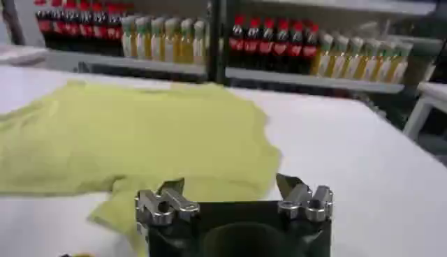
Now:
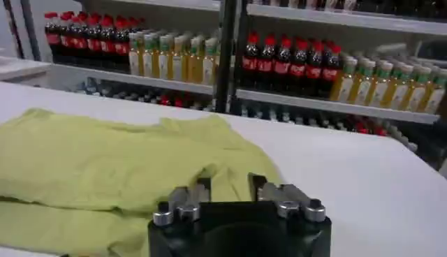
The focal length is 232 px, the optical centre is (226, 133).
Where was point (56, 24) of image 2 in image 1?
[47, 10]
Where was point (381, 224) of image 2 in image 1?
[342, 152]
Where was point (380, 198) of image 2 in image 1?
[344, 138]
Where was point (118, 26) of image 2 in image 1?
[108, 12]
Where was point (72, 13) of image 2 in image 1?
[60, 0]
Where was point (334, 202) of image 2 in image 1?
[310, 140]
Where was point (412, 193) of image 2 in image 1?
[367, 135]
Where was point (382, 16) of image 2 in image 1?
out of view
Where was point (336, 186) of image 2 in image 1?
[312, 131]
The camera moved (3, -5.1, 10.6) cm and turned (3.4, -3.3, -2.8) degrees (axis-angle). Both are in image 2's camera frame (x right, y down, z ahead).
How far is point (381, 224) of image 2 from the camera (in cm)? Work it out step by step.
In image 1: (342, 152)
Lens distortion: small
Without the rotation = (342, 152) rotated by (-3.4, 3.3, 2.8) degrees = (359, 173)
Shift in y = 173 - 224 = -51 px
Pixels from centre = 173 - 133 = 40 px
Depth = (focal length × move down - pixels from centre × move ahead) / shift = (232 × (-5.1) - 40 × 10.6) / (-51) = (-1183.2 - 424) / (-51) = -1607.2 / (-51) = 31.5 cm
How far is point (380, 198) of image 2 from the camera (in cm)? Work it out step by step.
In image 1: (344, 138)
Lens distortion: small
Without the rotation = (344, 138) rotated by (-3.4, 3.3, 2.8) degrees = (361, 158)
Shift in y = 158 - 198 = -40 px
Pixels from centre = 158 - 133 = 25 px
Depth = (focal length × move down - pixels from centre × move ahead) / shift = (232 × (-5.1) - 25 × 10.6) / (-40) = (-1183.2 - 265) / (-40) = -1448.2 / (-40) = 36.2 cm
